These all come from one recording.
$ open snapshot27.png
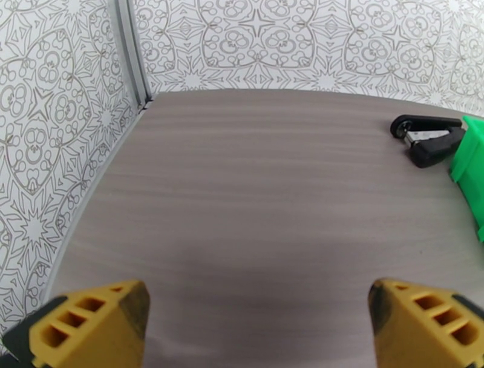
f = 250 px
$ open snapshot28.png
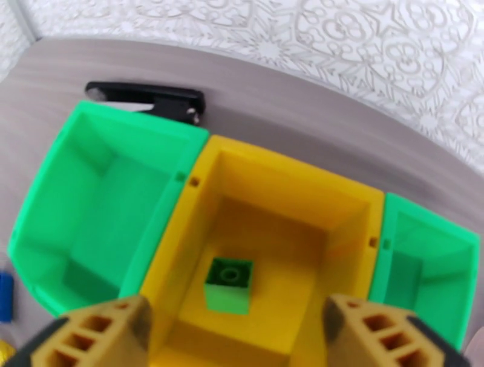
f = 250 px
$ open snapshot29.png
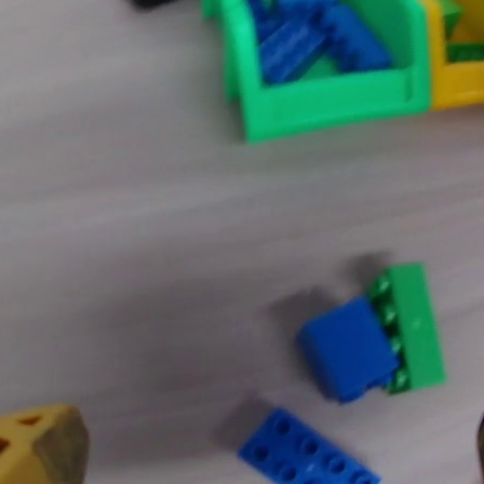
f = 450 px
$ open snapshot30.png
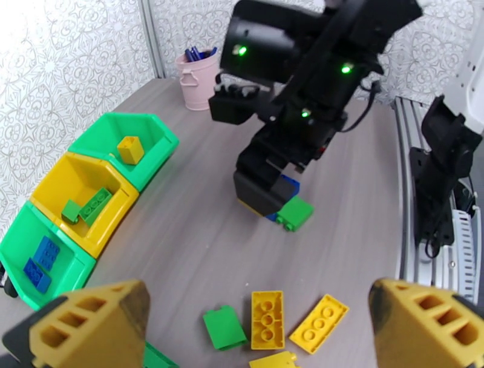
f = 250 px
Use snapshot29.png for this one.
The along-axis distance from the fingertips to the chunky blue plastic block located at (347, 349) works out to 3.6 inches.
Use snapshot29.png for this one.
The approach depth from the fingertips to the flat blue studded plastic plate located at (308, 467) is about 2.1 inches.
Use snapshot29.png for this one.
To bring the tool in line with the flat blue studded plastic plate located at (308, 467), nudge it right.
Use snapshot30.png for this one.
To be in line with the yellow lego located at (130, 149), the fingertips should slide 8.4 inches left.
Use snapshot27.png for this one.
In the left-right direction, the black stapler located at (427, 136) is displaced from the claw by 9.1 inches right.
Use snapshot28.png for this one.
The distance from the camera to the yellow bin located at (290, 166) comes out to 5.9 inches.
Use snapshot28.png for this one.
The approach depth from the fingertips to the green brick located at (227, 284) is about 2.3 inches.
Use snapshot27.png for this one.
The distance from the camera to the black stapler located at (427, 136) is 10.7 inches.
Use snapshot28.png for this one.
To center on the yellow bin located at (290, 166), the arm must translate right.
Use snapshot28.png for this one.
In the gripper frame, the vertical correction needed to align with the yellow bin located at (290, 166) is 1.0 inches up.
